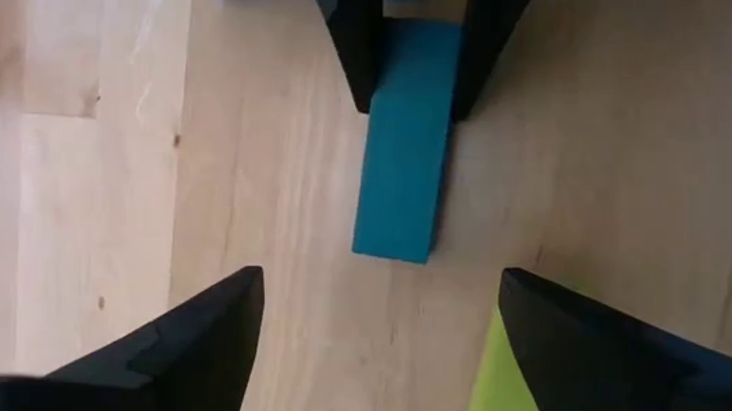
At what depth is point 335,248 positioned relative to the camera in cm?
15.8

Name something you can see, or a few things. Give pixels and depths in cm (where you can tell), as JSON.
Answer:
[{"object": "teal bar", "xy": [405, 171], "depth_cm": 13.6}, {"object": "lime bar", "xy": [517, 391]}]

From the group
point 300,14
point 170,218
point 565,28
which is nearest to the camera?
point 565,28

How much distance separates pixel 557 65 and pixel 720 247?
0.221 ft

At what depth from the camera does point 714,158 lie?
4.94 inches

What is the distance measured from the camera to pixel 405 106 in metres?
0.135

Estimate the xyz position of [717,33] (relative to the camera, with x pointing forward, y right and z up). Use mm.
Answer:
(124, 94, 46)

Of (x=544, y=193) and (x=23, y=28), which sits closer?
(x=544, y=193)

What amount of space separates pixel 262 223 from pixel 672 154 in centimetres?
13.2

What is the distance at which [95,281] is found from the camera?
0.633 ft

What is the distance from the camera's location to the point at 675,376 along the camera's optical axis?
6.1cm

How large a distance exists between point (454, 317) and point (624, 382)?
0.080 meters

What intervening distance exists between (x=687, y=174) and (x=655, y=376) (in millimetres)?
87

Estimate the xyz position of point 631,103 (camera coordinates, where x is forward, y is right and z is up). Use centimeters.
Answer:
(13.1, 7.5, 2.9)

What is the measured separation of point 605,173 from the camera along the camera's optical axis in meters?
0.133

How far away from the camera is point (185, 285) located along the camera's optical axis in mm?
178

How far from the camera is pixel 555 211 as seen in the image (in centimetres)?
13.7

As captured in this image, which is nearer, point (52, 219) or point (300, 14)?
point (300, 14)
